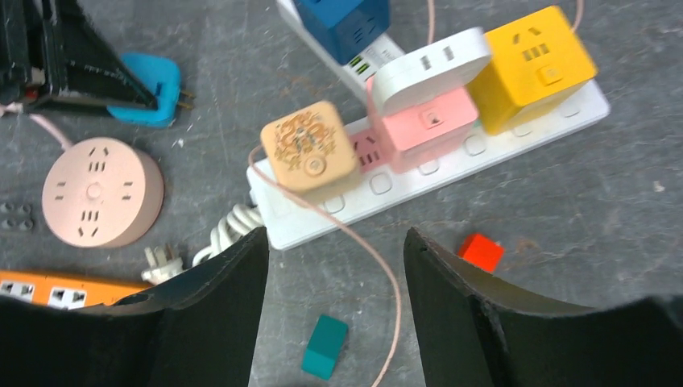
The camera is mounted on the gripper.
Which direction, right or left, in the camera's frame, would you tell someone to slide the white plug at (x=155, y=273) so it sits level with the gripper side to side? right
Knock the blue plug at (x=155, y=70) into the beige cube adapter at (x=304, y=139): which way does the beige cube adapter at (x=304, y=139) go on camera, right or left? right
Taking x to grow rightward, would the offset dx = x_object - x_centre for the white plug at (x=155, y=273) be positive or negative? negative
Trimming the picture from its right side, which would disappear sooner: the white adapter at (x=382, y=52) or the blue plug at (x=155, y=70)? the white adapter
